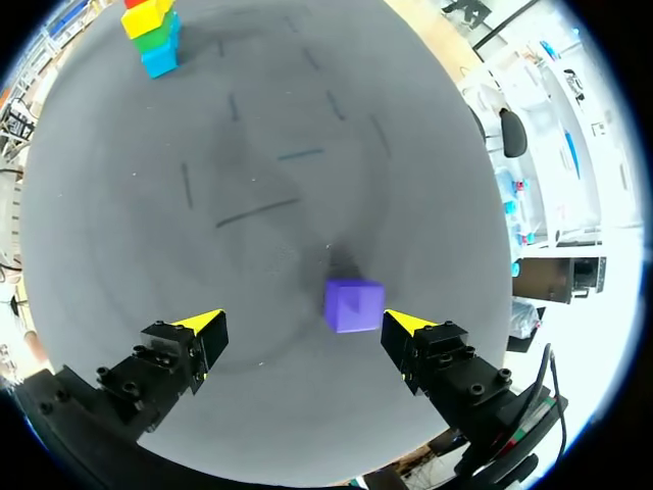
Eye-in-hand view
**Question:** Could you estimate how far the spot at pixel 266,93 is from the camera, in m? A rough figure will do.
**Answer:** Looks like 0.15 metres.

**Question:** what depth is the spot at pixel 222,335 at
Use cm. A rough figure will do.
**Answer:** 10 centimetres from the camera.

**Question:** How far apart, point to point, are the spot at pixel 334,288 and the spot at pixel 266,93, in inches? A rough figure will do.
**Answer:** Looks like 6 inches.

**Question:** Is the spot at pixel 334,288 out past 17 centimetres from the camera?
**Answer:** no

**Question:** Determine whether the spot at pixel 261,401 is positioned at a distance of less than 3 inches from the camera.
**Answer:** no

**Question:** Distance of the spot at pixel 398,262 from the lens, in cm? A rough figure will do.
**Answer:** Approximately 16 centimetres.

